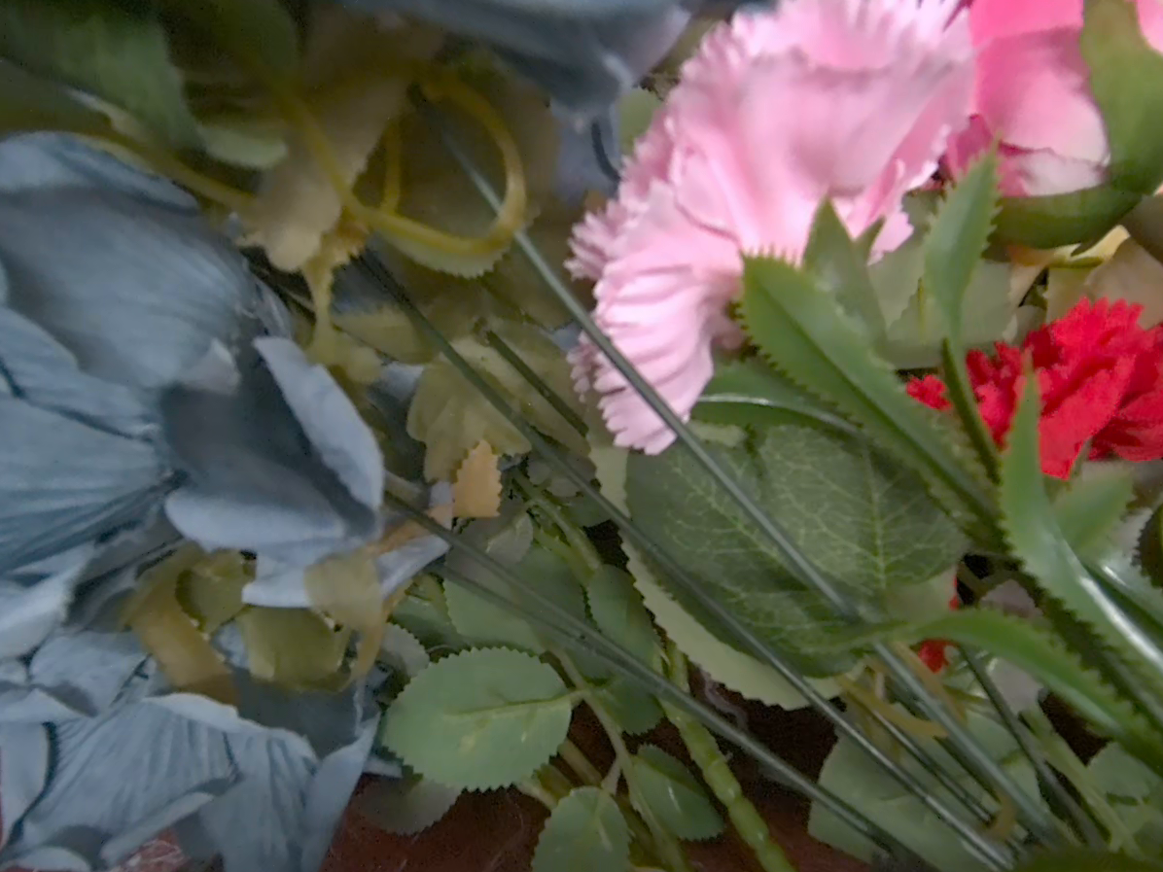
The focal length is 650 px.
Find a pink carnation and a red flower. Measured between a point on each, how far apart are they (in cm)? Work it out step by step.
Pink carnation: pixel (821, 101), depth: about 8.1 cm
Red flower: pixel (1093, 357), depth: about 10.4 cm
Difference in the image plane: about 5.9 cm
Depth difference = 10.4 - 8.1 = 2.3 cm
Distance = sqrt(difference in the image plane^2 + depth difference^2) = sqrt(5.9^2 + 2.3^2) = 6.3 cm
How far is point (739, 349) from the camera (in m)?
0.10
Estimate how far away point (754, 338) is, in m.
0.09
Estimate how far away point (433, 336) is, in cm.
11.9
